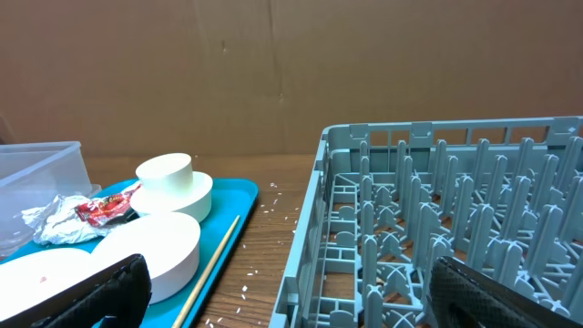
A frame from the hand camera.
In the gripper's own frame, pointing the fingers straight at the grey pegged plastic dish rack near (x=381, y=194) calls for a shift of 12 cm right and 14 cm down.
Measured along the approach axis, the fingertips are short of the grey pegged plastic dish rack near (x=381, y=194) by 28 cm.
